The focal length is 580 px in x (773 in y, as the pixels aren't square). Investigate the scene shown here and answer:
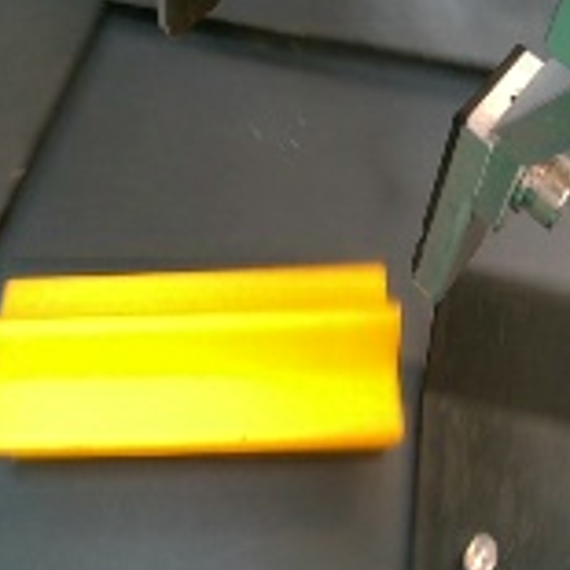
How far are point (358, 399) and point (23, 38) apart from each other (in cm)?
22.7

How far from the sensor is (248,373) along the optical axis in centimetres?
20.8

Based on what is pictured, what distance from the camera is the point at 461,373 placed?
23.2 centimetres

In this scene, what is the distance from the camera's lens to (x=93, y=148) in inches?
11.77

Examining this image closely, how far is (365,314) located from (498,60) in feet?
0.555

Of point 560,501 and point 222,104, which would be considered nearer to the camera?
point 560,501

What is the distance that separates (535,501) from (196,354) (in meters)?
0.131

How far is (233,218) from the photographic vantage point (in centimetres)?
28.1

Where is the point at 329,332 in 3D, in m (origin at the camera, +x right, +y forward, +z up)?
(0.015, 0.200, -0.012)

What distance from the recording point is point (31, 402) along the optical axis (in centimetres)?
20.4

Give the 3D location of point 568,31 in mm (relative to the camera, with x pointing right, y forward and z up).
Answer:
(47, 95, 32)

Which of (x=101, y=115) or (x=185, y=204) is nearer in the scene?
(x=185, y=204)

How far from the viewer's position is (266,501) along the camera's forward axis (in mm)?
226

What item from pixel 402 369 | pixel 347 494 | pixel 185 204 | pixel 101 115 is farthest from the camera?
pixel 101 115

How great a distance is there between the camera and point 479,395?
23.3 cm

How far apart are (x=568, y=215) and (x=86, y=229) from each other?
0.767ft

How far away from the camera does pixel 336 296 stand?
221 millimetres

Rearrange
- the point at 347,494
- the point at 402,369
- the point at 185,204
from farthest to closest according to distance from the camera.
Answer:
1. the point at 185,204
2. the point at 402,369
3. the point at 347,494

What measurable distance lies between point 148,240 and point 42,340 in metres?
0.085

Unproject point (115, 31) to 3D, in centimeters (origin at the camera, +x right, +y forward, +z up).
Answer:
(-10.2, 33.8, 11.5)

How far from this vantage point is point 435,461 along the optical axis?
22.5 cm

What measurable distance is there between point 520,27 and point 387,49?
2.73 inches

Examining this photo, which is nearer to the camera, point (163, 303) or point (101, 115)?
point (163, 303)
